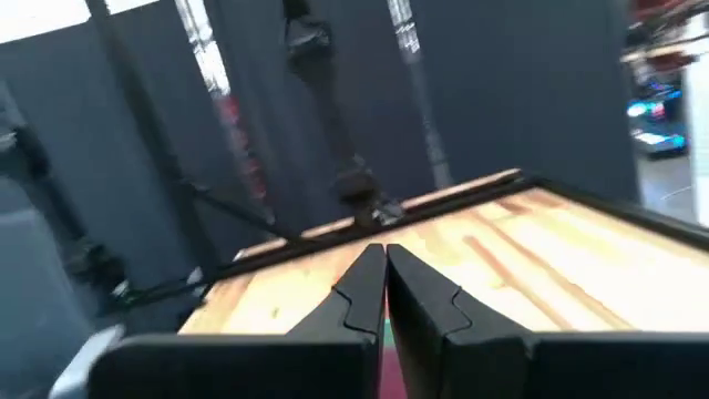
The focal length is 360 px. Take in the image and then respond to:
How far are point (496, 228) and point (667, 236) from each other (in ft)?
0.703

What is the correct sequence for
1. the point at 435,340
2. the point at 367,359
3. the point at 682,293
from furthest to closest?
the point at 682,293 → the point at 435,340 → the point at 367,359

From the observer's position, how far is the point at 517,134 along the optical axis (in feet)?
3.211

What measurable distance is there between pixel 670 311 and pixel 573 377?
384 mm

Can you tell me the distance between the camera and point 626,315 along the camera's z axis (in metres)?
0.323

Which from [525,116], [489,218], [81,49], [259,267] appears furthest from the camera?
[525,116]

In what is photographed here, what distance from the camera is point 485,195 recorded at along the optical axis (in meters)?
0.705

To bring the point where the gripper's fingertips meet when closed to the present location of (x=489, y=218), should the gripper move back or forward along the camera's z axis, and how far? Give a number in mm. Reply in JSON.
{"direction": "forward", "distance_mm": 513}

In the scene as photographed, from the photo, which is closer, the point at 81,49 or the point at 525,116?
the point at 81,49

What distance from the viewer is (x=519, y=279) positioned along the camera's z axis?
16.97 inches

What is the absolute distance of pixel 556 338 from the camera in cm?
3.5

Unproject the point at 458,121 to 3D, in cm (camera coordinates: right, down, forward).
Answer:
(27.6, -21.2, 95.8)

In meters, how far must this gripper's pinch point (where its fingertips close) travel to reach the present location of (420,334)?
0.038

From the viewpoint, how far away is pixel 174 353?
33 millimetres

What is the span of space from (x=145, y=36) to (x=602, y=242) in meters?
1.001

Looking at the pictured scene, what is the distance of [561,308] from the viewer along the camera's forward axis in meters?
0.360

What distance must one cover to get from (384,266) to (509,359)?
48mm

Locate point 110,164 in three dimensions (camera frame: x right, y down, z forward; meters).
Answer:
(-0.599, -0.089, 0.873)

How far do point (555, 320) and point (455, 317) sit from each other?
34.7 centimetres

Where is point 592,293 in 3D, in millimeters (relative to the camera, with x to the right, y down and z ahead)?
(244, 95, 366)

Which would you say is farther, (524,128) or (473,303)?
(524,128)

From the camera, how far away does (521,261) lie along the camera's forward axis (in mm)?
466

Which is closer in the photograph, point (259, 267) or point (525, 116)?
point (259, 267)

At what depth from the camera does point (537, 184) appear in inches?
26.95

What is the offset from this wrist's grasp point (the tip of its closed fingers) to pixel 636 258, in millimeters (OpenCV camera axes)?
(301, 45, 284)

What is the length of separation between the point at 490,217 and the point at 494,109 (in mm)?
455

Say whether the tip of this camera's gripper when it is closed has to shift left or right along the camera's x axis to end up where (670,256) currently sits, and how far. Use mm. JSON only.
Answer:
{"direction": "right", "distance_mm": 326}
